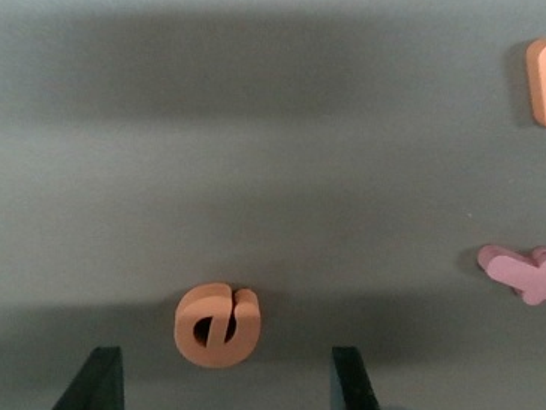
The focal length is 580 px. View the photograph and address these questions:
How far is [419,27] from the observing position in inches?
6.15

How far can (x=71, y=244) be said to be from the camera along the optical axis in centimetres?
16.8

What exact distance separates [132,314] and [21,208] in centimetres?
4.6

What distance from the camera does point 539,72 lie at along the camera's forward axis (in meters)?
0.158

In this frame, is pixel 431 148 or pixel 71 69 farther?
pixel 431 148

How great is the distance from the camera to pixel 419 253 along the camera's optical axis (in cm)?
18.3

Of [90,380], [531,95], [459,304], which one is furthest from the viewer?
[459,304]

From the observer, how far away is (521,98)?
6.60 inches

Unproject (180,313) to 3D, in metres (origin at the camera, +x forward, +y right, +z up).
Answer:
(0.174, -0.027, -0.032)

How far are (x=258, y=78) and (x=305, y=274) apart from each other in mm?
62

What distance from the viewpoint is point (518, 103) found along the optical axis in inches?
6.62

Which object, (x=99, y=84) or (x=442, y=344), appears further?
(x=442, y=344)

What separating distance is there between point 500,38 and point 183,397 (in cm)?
14.7

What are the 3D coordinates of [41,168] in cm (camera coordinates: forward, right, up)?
(15.8, -6.4, 1.0)

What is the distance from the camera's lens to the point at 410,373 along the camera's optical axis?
0.200 meters

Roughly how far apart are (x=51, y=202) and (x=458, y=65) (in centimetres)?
12.1

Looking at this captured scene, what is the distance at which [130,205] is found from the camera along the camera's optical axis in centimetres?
16.5

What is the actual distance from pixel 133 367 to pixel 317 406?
0.206 ft

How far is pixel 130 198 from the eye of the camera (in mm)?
165

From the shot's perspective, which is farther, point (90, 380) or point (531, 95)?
point (531, 95)

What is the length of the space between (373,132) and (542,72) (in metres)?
0.049

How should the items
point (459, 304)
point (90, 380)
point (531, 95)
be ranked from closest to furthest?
point (90, 380) → point (531, 95) → point (459, 304)

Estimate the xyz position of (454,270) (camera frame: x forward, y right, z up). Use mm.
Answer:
(187, 57, -20)
